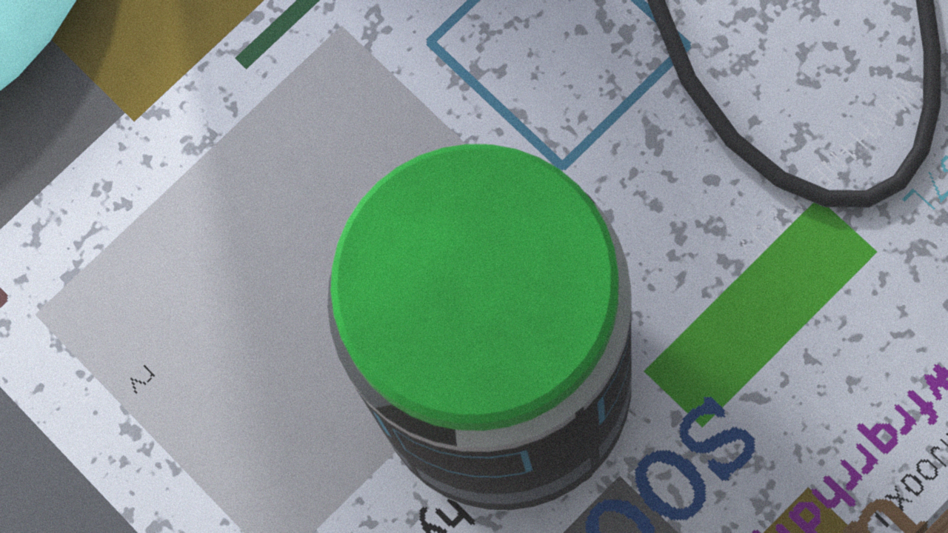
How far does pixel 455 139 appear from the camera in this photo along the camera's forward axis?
29.30 inches

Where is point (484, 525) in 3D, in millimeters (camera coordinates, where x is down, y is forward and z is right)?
(84, 711, 3)

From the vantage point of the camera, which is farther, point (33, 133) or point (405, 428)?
point (33, 133)

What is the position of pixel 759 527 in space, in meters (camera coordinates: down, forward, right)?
(0.084, 0.705, 0.092)

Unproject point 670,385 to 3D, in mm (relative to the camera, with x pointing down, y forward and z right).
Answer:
(39, 718, 64)

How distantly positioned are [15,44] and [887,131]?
29.6 cm

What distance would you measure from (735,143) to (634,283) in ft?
0.190

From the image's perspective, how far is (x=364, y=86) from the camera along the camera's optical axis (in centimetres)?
75.1

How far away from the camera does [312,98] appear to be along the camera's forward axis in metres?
0.752

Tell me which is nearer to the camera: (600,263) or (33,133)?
(600,263)

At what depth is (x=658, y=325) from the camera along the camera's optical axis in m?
0.723

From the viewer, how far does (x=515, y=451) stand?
601 millimetres

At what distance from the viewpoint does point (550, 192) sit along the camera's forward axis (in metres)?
0.584

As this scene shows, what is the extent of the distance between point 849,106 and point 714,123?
46 mm

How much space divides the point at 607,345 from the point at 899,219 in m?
0.177

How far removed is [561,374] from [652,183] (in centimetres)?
17.7

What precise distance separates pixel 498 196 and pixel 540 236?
0.052 feet

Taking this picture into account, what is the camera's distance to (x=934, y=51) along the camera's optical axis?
73.4 cm

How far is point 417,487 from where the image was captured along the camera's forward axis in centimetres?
71.6

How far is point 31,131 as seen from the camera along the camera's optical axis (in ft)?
2.480
